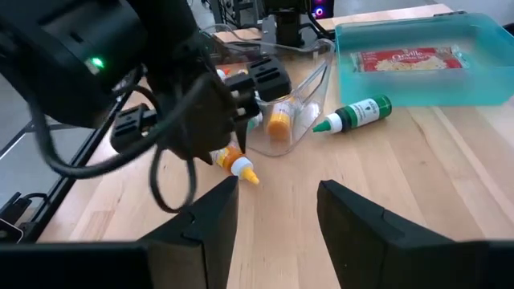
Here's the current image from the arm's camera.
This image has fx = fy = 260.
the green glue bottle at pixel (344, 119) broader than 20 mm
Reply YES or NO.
YES
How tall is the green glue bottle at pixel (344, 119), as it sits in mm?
33 mm
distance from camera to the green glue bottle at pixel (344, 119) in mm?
370 mm
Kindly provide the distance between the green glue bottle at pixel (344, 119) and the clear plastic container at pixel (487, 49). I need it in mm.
305 mm
